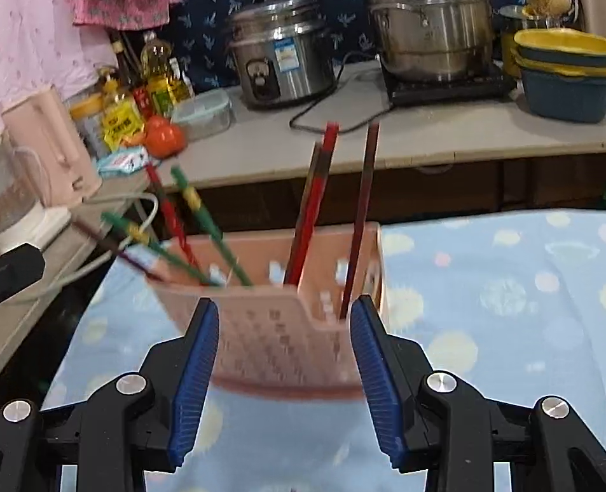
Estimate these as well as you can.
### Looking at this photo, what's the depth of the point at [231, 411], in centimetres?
about 35.2 centimetres

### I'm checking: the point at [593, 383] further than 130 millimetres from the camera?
yes

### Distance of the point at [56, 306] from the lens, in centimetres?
about 63.0 centimetres

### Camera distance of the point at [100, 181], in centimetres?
about 73.6 centimetres

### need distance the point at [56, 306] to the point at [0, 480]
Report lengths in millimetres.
about 717 millimetres

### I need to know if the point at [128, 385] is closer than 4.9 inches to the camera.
yes

